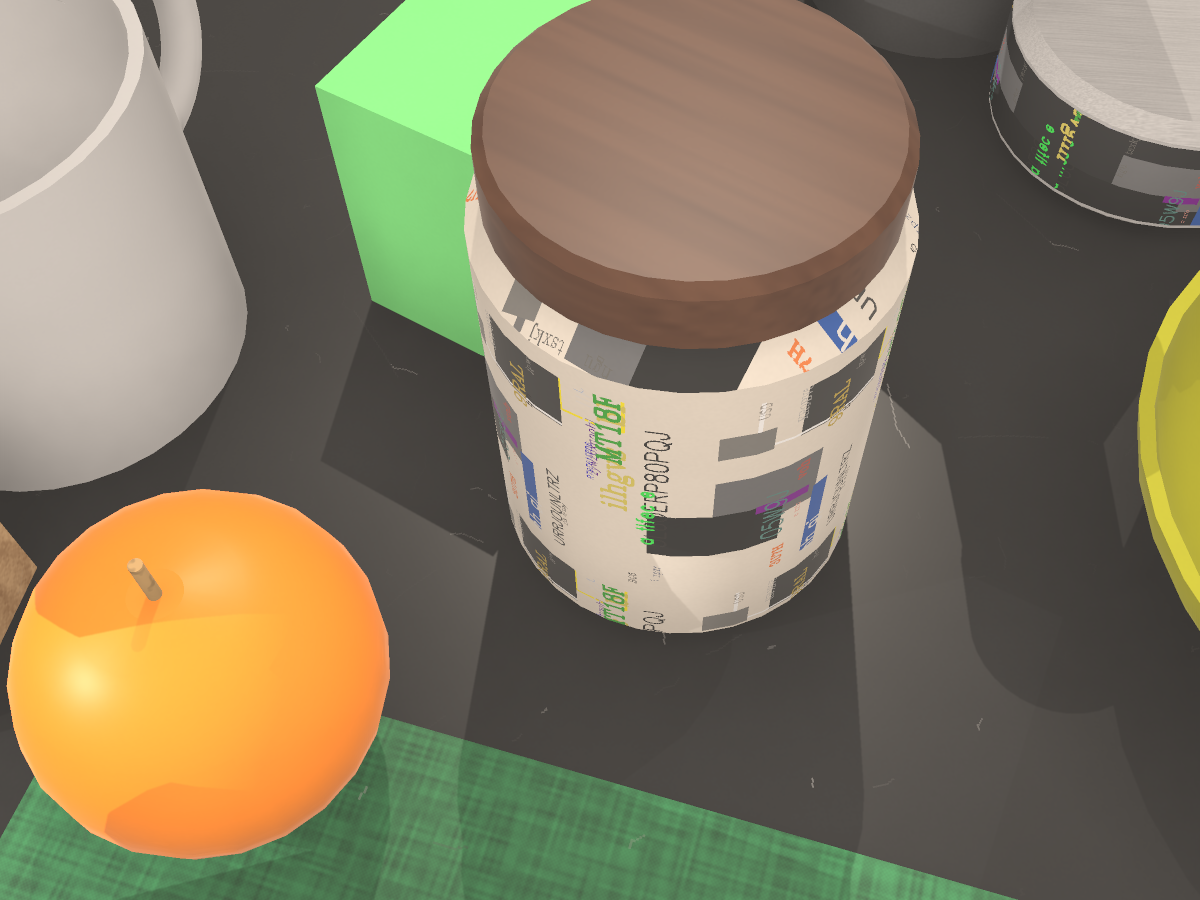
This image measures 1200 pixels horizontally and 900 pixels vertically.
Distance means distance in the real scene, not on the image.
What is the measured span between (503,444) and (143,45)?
0.107 meters

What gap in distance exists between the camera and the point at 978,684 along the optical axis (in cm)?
26.8

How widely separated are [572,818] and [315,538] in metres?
0.075

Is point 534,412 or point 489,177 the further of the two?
point 534,412

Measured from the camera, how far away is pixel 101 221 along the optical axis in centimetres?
25.3

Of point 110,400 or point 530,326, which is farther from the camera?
point 110,400

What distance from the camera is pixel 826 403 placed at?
212 millimetres

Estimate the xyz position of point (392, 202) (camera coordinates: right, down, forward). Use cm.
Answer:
(-4.6, -5.4, 28.7)

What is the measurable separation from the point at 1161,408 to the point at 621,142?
0.450 ft

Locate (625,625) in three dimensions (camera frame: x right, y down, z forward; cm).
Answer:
(0.5, 3.7, 27.7)

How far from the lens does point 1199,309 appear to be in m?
0.275

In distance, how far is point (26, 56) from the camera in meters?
0.302

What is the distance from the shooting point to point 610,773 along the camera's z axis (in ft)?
0.852

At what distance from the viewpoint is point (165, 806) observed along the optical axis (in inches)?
8.36

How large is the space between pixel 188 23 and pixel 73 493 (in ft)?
0.396

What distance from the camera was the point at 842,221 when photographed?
189 mm

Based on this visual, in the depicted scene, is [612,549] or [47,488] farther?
[47,488]

